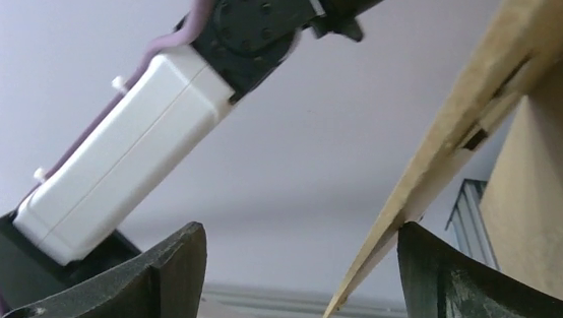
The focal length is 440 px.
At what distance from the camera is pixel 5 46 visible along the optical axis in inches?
20.36

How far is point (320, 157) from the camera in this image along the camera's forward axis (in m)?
0.558

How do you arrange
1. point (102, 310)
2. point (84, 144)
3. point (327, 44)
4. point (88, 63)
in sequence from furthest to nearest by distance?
point (88, 63)
point (327, 44)
point (84, 144)
point (102, 310)

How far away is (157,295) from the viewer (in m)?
0.097

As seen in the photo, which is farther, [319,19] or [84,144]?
[84,144]

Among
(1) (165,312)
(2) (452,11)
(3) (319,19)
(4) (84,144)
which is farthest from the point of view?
(2) (452,11)

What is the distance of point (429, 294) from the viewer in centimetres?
10.6

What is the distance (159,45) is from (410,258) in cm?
21.0

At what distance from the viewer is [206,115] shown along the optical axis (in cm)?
28.3

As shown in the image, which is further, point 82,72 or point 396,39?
point 82,72

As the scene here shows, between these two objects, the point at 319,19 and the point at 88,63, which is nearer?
the point at 319,19

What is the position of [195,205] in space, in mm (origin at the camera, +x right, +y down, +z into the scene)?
(-122, 67, 635)

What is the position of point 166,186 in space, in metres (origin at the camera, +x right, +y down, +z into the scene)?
(-0.158, 0.038, 0.616)

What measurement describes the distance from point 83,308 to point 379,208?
0.552 m

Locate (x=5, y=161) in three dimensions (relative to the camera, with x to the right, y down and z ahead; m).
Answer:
(-0.378, 0.004, 0.624)

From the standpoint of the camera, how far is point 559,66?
367 millimetres

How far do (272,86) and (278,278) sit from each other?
13.82 inches

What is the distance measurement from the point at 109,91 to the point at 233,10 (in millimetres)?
327

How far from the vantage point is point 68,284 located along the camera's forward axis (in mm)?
314

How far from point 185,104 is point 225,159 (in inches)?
11.72

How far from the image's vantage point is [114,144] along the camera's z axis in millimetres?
297

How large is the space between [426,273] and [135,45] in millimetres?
459

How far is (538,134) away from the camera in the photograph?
0.392 metres
